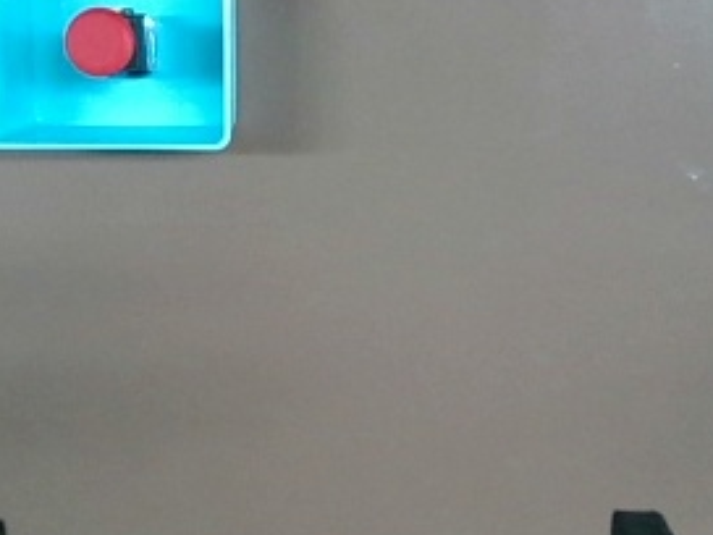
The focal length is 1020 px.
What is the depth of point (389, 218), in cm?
65.4
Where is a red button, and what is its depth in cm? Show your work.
Pixel: (100, 40)
Edges: (66, 41), (134, 41)
Size in the image = 134 - 66 = 68 px
Actual size: about 3.7 cm
Distance = focal length * actual size / size in the image = 1020 * 3.7 / 68 = 55.5 cm
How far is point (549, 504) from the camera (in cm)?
66.9
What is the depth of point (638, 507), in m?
0.669
